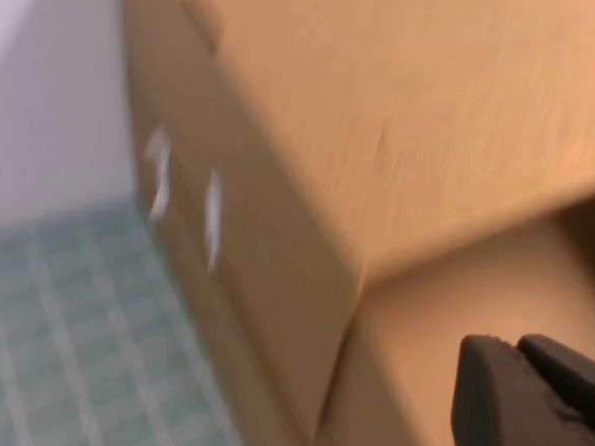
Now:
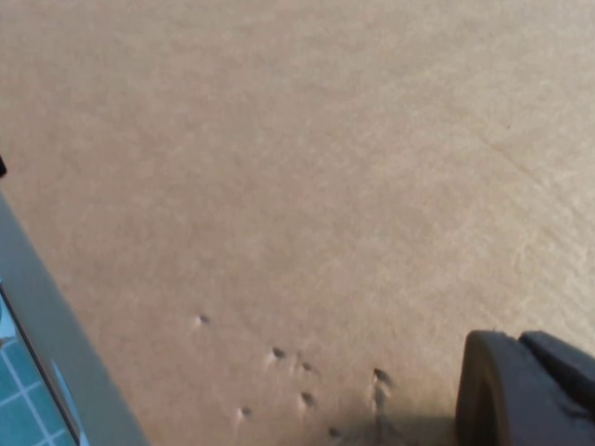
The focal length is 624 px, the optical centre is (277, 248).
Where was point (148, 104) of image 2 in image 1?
[288, 36]
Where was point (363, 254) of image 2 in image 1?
[390, 107]
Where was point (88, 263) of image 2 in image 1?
[258, 97]
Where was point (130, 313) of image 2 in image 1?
[277, 117]
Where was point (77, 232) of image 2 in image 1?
[253, 85]
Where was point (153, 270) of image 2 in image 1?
[288, 103]
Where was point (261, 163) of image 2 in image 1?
[345, 66]
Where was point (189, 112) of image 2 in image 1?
[309, 42]
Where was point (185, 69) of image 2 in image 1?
[308, 22]
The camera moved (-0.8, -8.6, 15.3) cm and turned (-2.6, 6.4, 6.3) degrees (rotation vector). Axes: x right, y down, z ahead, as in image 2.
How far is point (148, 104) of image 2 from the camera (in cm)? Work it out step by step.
In image 1: (288, 36)
Lens distortion: small
With the camera's turn undone = (288, 36) rotated by (2.6, -6.4, -6.3) degrees = (192, 6)
Disparity in y = 6 - 104 = -98 px
Pixels from centre = 6 - 248 = -242 px
Depth = (focal length * move down - pixels from centre * move ahead) / disparity = (624 * (-8.6) - (-242) * 15.3) / (-98) = (-5366.4 - (-3702.6)) / (-98) = -1663.8 / (-98) = 17.0 cm
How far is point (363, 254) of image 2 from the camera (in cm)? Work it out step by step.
In image 1: (390, 107)
Lens distortion: small
With the camera's turn undone = (390, 107) rotated by (2.6, -6.4, -6.3) degrees = (303, 71)
Disparity in y = 71 - 254 = -183 px
Pixels from centre = 71 - 248 = -177 px
Depth = (focal length * move down - pixels from centre * move ahead) / disparity = (624 * (-8.6) - (-177) * 15.3) / (-183) = (-5366.4 - (-2708.1)) / (-183) = -2658.3 / (-183) = 14.5 cm
